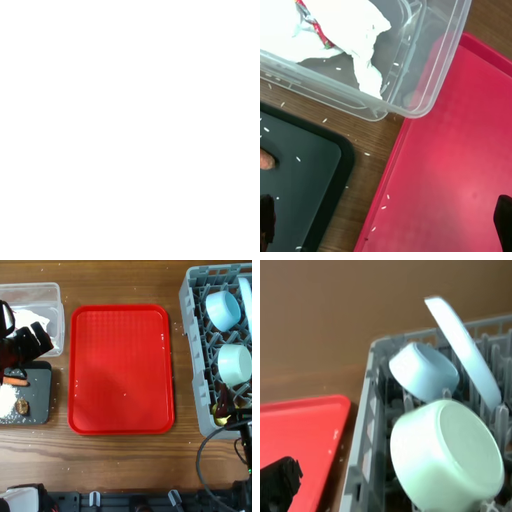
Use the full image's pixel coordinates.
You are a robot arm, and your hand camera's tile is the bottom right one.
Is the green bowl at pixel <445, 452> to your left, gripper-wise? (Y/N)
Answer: N
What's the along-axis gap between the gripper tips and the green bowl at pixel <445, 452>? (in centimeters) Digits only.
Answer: 7.1
